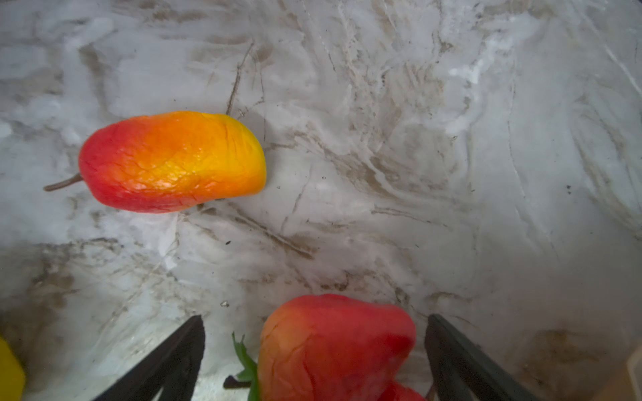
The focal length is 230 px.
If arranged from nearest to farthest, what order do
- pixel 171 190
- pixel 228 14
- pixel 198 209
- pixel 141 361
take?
pixel 141 361, pixel 171 190, pixel 198 209, pixel 228 14

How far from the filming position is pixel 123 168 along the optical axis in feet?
0.313

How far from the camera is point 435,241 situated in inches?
5.87

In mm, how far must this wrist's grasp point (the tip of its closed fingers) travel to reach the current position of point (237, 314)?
53

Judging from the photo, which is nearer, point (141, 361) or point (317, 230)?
point (141, 361)

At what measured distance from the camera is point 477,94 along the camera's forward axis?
0.173 m

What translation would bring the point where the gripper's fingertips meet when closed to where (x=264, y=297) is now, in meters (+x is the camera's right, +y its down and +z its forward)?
(-0.028, 0.004, 0.034)

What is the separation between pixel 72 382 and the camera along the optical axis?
0.110 metres

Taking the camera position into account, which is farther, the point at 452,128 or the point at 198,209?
the point at 452,128

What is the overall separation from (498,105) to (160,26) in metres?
0.245

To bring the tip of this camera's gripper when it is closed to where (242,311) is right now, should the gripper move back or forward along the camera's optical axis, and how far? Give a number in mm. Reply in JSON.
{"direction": "forward", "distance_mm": 31}

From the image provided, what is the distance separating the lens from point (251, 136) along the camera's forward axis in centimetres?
11.7

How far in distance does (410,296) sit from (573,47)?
9.84 inches

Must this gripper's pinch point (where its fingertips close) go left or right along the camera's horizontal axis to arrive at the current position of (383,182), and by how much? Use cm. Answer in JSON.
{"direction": "right", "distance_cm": 4.6}

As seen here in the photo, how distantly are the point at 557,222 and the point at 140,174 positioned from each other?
26.3cm

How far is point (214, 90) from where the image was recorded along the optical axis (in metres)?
0.143

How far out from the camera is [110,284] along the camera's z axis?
11.9 centimetres

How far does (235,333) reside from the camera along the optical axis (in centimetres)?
12.3

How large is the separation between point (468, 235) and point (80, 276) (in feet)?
0.752

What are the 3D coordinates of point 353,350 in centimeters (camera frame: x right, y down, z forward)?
(1.5, 5.6, 8.8)

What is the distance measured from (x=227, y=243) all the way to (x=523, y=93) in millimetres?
245

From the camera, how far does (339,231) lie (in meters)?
0.141

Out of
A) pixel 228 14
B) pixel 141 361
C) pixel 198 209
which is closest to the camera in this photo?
pixel 141 361

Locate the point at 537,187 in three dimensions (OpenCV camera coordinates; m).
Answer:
(0.165, -0.006, 0.167)

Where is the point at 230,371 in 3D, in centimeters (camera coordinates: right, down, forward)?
(-4.5, 8.8, 12.0)

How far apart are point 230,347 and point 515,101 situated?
25.7 cm
